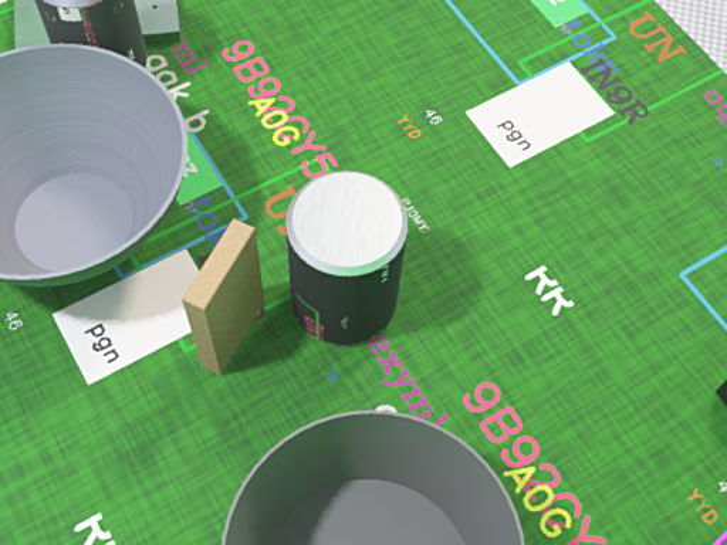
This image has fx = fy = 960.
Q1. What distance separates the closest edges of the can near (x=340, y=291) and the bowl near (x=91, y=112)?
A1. 0.074m

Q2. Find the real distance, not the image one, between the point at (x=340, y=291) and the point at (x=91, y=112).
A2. 0.244m

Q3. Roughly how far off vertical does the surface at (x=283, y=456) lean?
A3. 7°

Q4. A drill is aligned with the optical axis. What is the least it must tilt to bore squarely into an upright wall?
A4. 62°

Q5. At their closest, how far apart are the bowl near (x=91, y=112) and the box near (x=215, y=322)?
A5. 0.045m

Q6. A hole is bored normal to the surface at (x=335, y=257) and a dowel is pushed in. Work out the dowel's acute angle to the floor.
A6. 89°

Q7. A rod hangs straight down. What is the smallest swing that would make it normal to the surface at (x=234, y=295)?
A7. 90°

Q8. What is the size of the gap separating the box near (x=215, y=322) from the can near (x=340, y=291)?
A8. 0.019m

